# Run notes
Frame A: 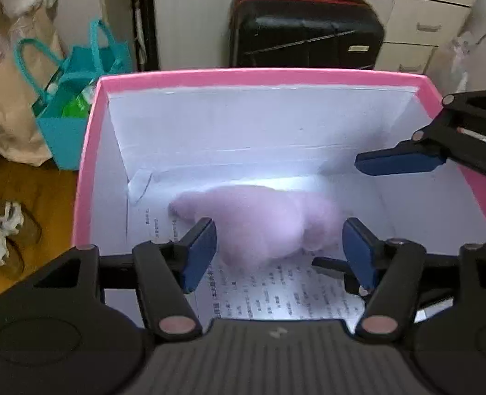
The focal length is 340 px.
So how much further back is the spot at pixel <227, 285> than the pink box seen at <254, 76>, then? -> approx. 1.7 inches
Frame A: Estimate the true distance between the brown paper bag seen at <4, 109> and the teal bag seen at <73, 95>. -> approx. 7.7 inches
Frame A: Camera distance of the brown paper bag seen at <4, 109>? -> approx. 26.5 inches
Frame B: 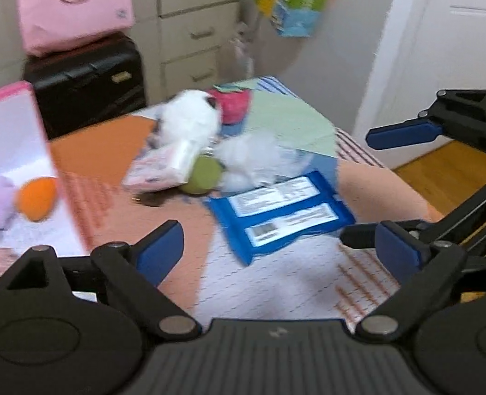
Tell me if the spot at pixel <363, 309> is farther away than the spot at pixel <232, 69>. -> no
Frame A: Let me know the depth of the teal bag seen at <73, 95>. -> approx. 31.3 inches
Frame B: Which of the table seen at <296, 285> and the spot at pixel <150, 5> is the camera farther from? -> the spot at pixel <150, 5>
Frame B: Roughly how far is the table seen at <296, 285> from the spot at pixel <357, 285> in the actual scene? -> approx. 2.3 inches
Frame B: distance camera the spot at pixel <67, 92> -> approx. 31.2 inches
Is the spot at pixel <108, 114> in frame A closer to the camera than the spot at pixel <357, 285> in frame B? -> yes
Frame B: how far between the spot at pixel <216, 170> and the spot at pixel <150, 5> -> approx. 35.6 inches
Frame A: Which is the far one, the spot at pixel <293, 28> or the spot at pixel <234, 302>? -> the spot at pixel <293, 28>
